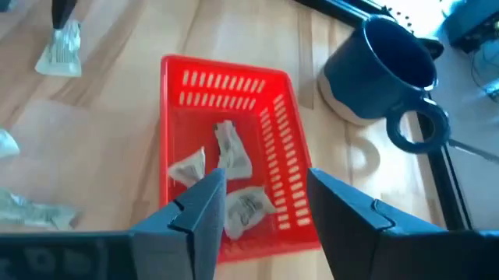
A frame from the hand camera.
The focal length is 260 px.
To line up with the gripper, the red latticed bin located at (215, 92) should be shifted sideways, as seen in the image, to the right.
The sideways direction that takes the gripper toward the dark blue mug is right.
